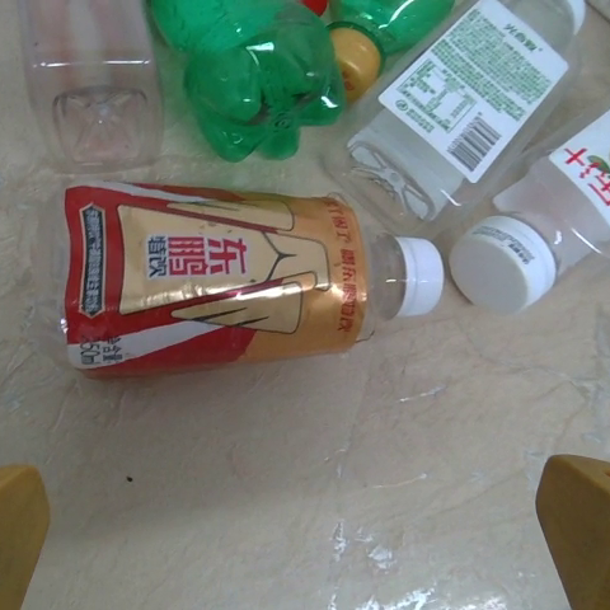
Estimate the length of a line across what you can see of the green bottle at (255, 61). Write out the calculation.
True size ≈ 5.6 cm
Opposite edges: (187, 92), (325, 31)
Apparent size = sqrt((325 - 187)^2 + (92 - 31)^2) = 151 px
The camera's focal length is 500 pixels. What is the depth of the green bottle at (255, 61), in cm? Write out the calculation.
Depth = focal length * true size / apparent size = 500 * 5.6 / 151 = 18.5 cm
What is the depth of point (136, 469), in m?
0.18
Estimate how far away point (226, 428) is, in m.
0.19
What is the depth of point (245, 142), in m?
0.19
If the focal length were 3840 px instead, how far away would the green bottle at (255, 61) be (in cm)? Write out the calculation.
Depth = focal length * true size / apparent size = 3840 * 5.6 / 151 = 142.4 cm
